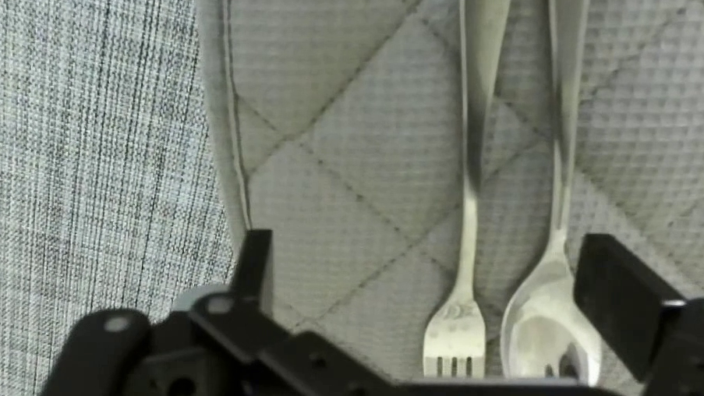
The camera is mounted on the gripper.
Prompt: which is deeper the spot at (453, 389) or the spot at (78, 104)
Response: spot at (78, 104)

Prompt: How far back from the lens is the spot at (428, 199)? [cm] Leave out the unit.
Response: 18.3

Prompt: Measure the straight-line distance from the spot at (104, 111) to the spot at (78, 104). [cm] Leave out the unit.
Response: 1.4

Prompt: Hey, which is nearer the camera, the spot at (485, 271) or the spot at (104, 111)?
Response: spot at (485, 271)

